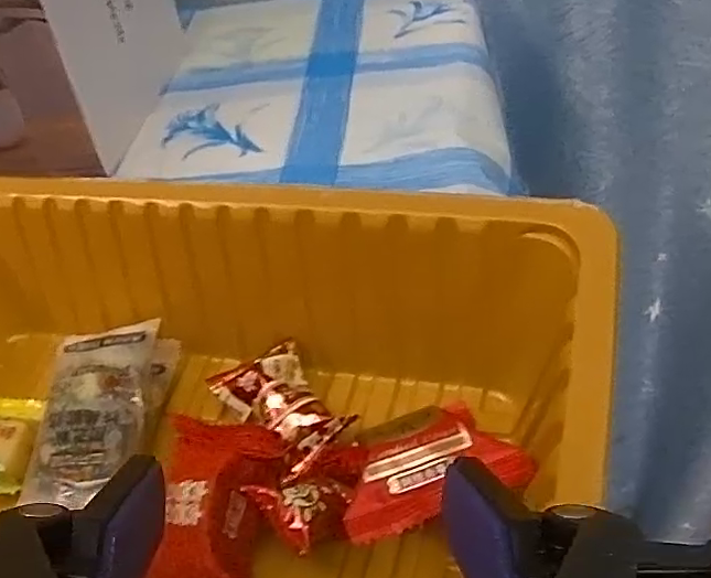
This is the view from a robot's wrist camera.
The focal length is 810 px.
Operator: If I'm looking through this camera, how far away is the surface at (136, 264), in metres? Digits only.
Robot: 0.302
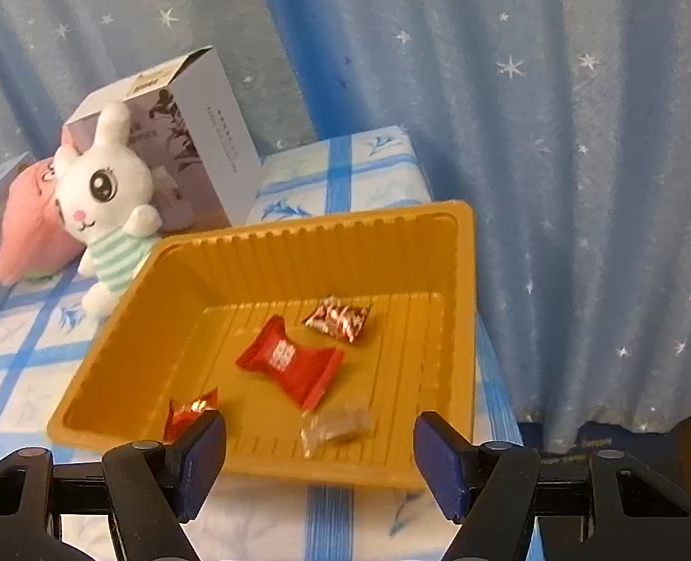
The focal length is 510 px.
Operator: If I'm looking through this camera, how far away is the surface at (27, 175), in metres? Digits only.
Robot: 0.559
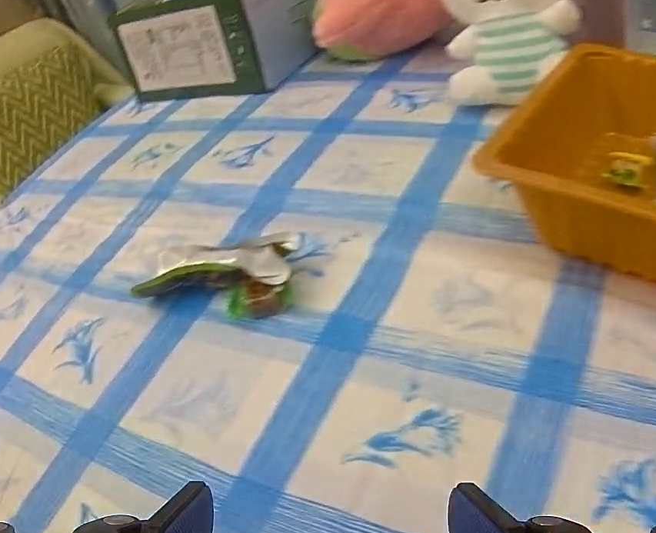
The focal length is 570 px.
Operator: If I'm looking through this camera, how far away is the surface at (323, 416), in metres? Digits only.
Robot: 0.285
